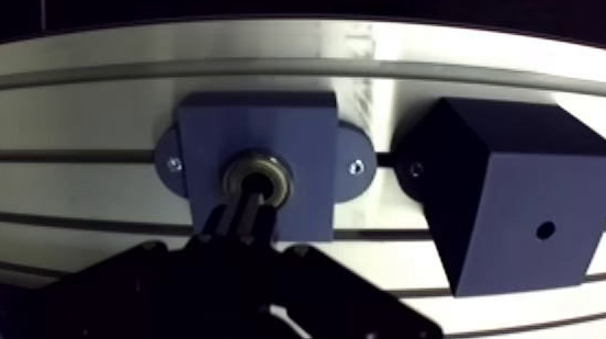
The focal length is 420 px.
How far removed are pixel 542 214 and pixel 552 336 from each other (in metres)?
0.219

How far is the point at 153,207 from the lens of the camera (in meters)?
0.244

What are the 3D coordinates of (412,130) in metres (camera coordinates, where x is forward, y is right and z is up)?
(0.218, 0.058, 0.021)

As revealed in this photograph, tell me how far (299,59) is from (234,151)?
0.185 ft

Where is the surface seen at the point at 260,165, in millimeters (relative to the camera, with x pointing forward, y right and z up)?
(196, -20, 2)

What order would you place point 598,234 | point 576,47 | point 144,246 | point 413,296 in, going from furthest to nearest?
point 413,296, point 576,47, point 598,234, point 144,246

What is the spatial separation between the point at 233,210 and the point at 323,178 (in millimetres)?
59

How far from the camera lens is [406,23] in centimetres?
19.3

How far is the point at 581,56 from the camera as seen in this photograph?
192 millimetres

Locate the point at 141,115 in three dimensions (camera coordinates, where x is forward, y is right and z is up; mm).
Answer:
(218, -89, 29)

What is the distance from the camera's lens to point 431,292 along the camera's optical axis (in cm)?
27.4

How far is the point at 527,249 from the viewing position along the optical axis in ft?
0.546

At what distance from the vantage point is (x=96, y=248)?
0.262 metres

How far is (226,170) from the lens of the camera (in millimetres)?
199

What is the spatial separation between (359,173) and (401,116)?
0.037 meters

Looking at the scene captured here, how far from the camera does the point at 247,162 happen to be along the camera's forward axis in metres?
0.196

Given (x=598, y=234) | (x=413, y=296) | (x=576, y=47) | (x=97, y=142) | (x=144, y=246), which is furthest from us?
(x=413, y=296)

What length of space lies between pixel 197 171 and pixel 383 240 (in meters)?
0.119

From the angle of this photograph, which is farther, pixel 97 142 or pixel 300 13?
pixel 97 142

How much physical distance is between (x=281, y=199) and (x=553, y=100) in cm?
16.0

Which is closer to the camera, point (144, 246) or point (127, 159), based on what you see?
point (144, 246)

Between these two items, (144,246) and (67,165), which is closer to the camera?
(144,246)

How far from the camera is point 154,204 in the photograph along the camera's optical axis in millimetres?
243
